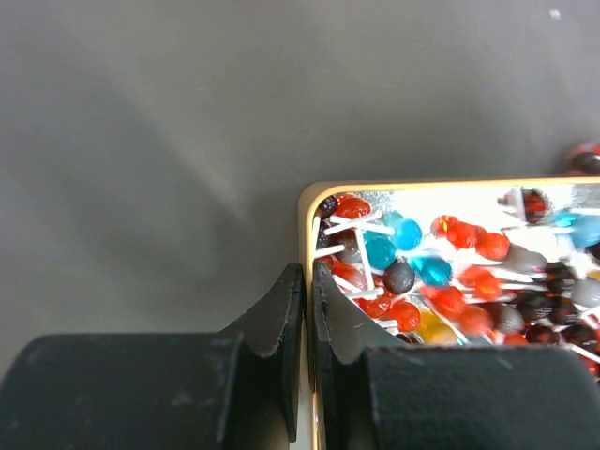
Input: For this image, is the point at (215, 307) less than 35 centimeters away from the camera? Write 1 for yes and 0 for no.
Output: 1
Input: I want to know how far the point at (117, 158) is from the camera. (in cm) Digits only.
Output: 13.2
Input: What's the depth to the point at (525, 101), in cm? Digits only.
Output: 21.8
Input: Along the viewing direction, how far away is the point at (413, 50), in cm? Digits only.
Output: 18.0
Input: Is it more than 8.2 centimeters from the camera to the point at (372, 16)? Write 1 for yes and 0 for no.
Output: 1
